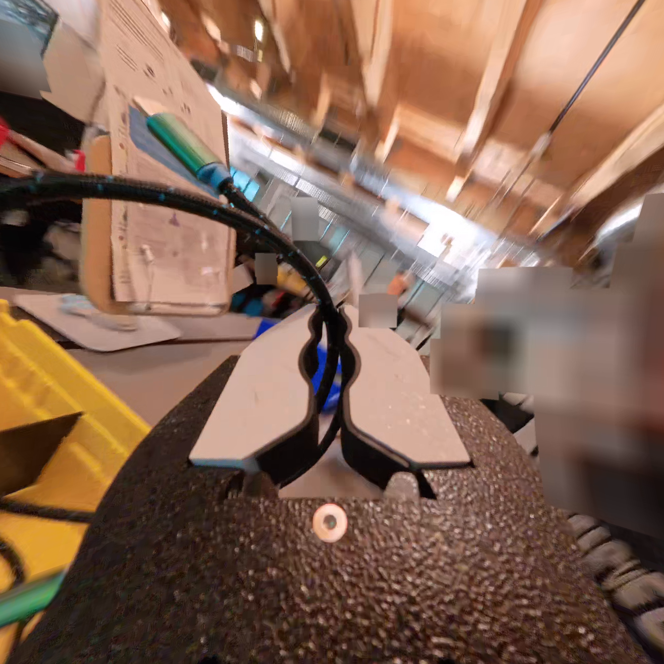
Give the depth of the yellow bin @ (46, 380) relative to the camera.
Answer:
roughly 0.24 metres
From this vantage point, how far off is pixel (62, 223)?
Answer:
roughly 3.00 metres
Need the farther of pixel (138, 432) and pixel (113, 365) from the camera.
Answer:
pixel (113, 365)
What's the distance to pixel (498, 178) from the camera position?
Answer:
roughly 3.78 metres
